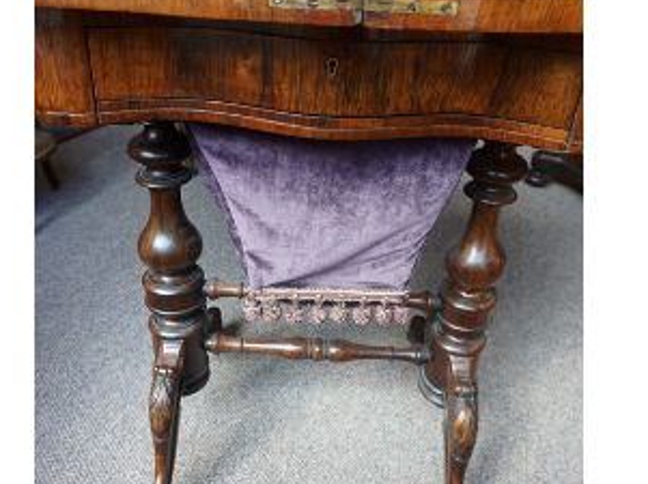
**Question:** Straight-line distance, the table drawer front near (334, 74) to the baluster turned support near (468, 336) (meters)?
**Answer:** 0.527 m

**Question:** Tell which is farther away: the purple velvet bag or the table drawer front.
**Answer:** the purple velvet bag

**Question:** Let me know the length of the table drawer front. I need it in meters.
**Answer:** 0.487 m

